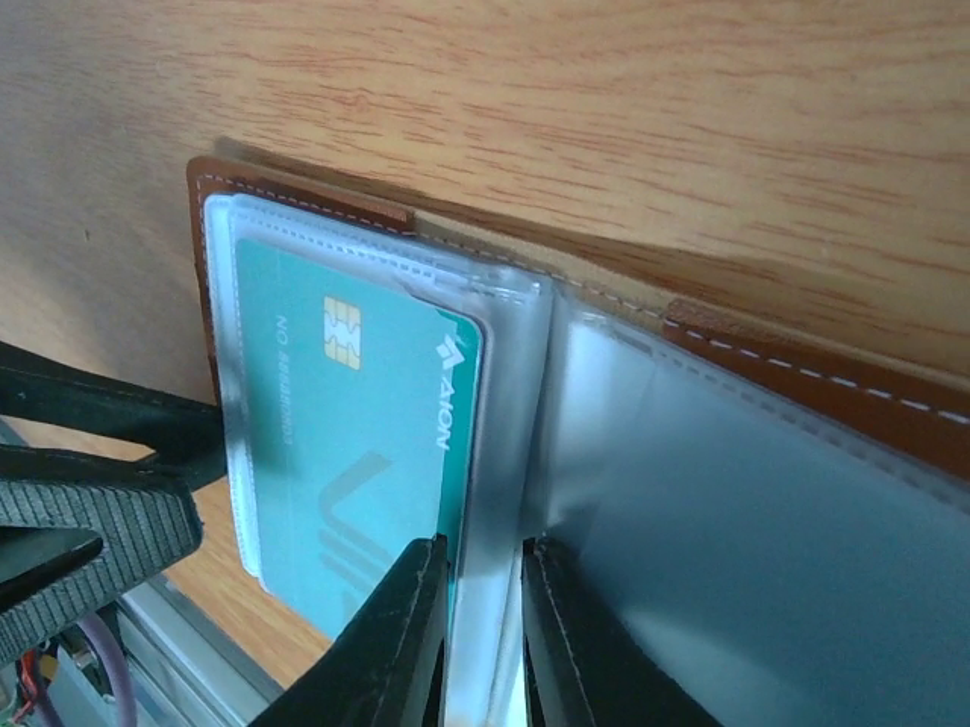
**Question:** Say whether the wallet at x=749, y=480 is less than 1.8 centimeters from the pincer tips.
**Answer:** No

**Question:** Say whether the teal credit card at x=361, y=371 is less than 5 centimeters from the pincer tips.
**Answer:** Yes

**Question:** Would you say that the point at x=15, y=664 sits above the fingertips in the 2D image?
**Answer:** No

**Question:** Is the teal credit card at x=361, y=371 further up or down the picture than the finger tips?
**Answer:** Up

